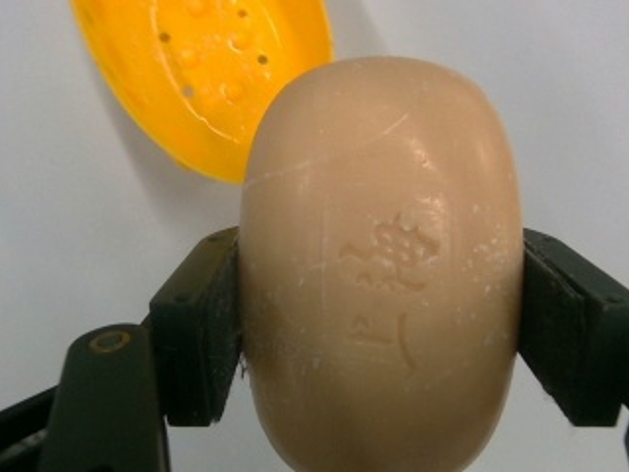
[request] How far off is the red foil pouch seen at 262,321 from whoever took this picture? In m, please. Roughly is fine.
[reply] I don't see a red foil pouch.
[request] What's the depth of the spot at pixel 368,30 in this frame? In m, please. Roughly is fine.
[reply] Measured from the camera, the spot at pixel 368,30 is 0.20 meters away.
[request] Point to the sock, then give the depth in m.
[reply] I can't find the sock in this picture.
[request] what is distance of the spot at pixel 52,30 to the camera
In m, please. Roughly is fine.
[reply] The spot at pixel 52,30 has a depth from the camera of 0.19 meters.
[request] Where in the image can you see the soap?
[reply] 380,266
